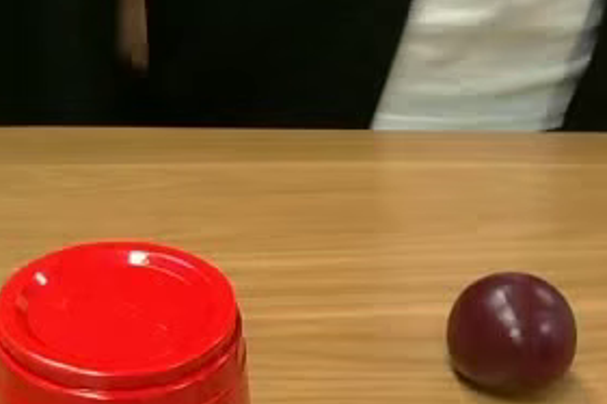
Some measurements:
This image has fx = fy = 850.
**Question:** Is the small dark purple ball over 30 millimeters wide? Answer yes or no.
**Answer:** yes

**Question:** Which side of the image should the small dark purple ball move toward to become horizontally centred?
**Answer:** left

